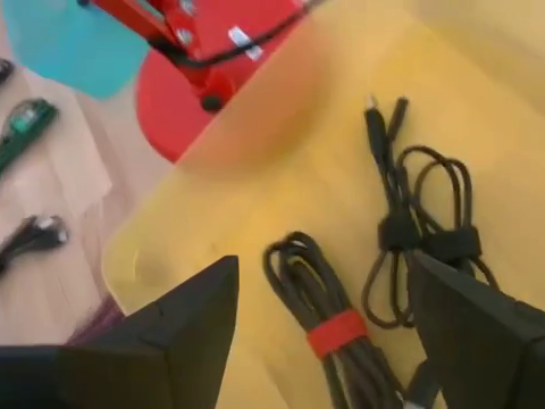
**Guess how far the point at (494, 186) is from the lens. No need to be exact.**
approx. 18 cm

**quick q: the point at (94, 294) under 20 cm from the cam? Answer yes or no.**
no

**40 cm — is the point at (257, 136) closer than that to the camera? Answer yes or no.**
yes

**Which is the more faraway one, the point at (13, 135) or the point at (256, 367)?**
the point at (13, 135)

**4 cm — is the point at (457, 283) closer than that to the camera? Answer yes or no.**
no

